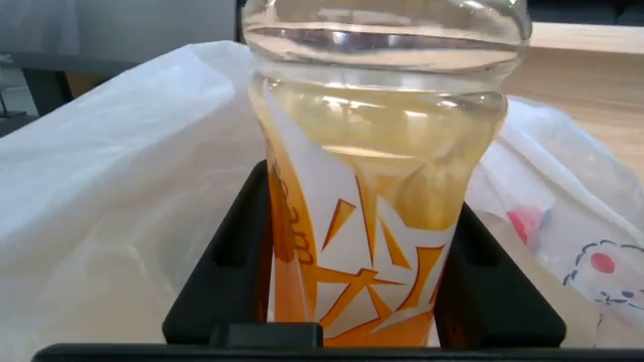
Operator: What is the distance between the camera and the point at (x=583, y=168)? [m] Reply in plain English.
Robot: That's 0.180 m.
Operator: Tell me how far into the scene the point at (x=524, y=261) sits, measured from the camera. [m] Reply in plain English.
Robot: 0.202 m, roughly.
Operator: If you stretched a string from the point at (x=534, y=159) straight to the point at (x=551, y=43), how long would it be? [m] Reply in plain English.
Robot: It's about 0.128 m.
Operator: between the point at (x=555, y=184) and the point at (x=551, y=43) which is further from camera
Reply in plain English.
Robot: The farther one is the point at (x=551, y=43).
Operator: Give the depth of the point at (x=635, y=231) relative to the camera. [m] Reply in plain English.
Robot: 0.164 m.
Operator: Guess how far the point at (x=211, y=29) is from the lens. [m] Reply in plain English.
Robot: 0.316 m or so.
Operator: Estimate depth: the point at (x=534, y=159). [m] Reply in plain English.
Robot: Maybe 0.189 m.
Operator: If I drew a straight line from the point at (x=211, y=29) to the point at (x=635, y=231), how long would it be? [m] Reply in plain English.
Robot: Close to 0.350 m.
